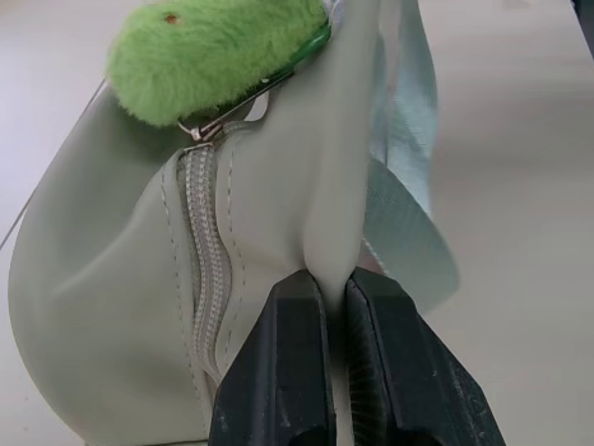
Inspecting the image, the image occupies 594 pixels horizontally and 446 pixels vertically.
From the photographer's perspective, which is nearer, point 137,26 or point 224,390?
point 224,390

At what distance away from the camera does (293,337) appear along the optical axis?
0.071 meters

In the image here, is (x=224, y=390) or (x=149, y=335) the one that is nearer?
(x=224, y=390)

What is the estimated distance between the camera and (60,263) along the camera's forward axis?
116mm

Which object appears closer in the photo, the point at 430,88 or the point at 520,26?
the point at 430,88

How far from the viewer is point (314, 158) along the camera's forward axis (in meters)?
0.103

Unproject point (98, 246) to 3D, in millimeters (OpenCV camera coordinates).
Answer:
(-46, 6, 117)

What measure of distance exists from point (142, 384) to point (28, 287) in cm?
3.7

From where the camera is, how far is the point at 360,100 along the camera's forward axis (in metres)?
0.110

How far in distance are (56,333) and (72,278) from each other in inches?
0.58

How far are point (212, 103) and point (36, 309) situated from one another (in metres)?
0.064

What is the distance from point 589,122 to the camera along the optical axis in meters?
0.325

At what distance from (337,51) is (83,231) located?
7.1cm

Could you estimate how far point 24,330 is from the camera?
4.71 inches

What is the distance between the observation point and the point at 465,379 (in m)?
0.067

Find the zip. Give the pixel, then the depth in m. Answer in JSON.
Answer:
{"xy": [203, 263], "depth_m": 0.109}

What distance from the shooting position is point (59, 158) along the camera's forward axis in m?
0.125

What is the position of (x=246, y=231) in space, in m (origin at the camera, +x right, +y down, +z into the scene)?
(-0.010, 0.002, 0.105)
